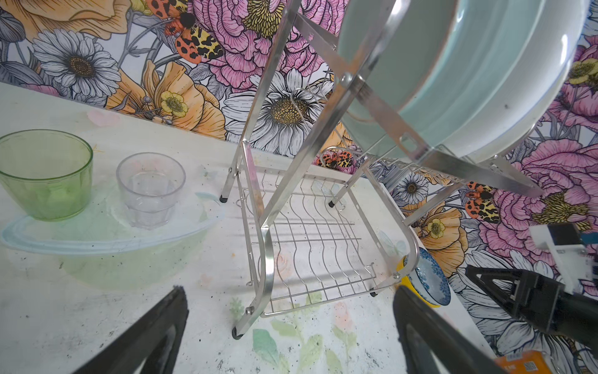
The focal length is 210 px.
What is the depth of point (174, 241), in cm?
34.3
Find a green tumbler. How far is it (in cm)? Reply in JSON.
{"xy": [46, 159], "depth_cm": 27.7}
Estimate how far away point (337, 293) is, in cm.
42.5
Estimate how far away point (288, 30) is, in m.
0.257
